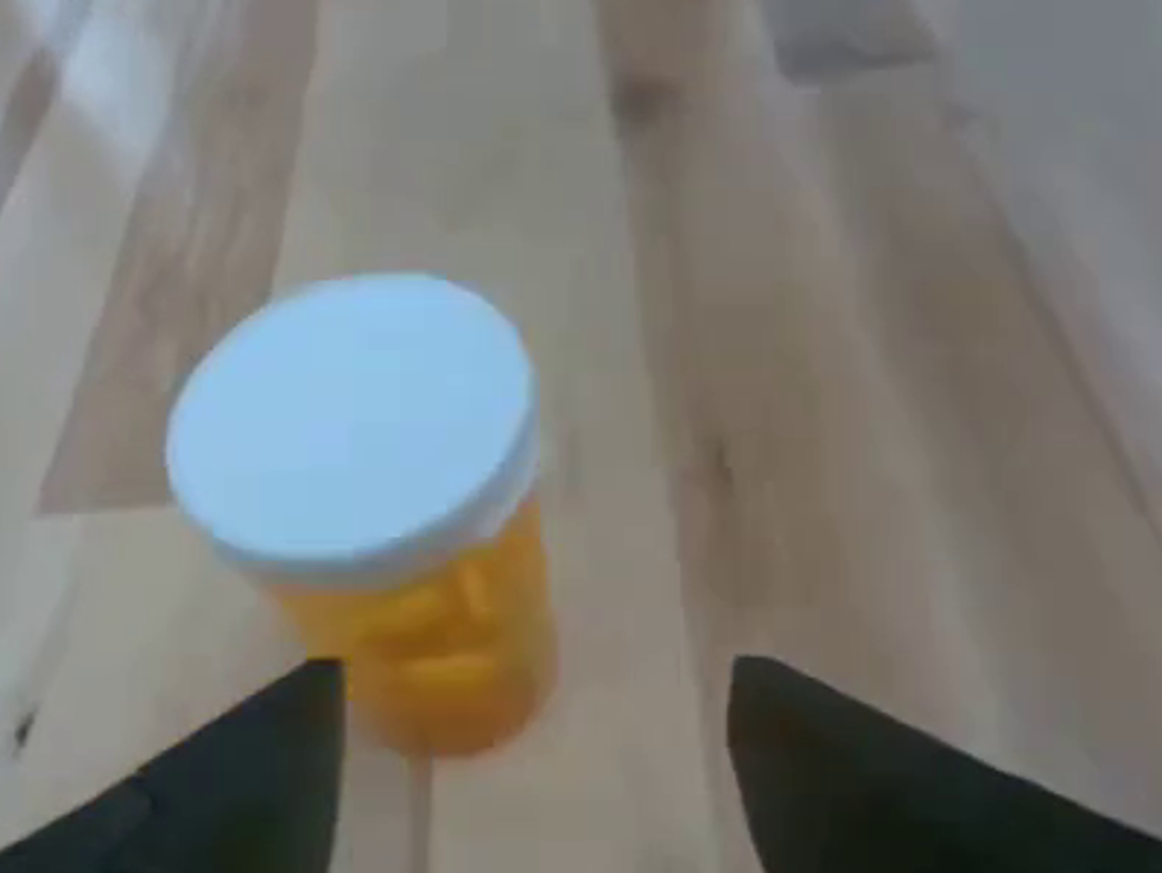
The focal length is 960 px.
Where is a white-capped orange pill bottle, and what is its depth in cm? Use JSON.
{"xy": [351, 424], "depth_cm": 11.1}
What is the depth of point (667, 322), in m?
0.202
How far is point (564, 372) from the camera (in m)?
0.200
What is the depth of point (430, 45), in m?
0.285
